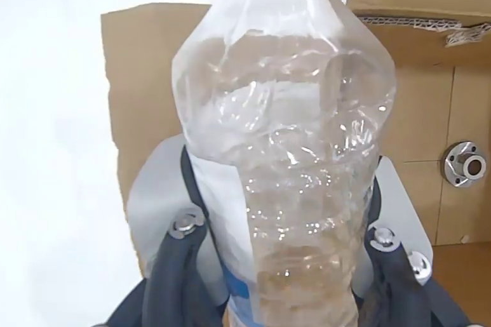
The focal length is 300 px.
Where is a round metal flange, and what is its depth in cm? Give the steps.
Position in the image: (463, 165)
Edges: (443, 175), (482, 153)
Span in pixels = sqrt((482 - 443)^2 + (175 - 153)^2) = 45 px
Physical span ≈ 4.9 cm
Depth = focal length * physical span / span in pixels = 300 * 4.9 / 45 = 32.7 cm
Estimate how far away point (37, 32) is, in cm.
28.1
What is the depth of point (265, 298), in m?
0.098
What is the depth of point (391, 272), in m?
0.081
